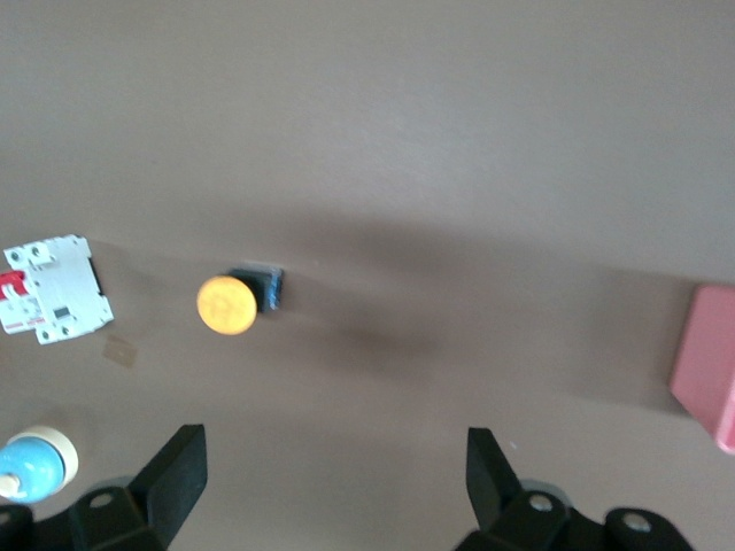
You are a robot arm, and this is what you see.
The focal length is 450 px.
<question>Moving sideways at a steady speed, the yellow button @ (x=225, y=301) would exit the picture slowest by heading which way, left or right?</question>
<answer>Right.</answer>
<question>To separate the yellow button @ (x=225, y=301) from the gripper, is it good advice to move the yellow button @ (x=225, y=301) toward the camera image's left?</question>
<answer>Yes.</answer>
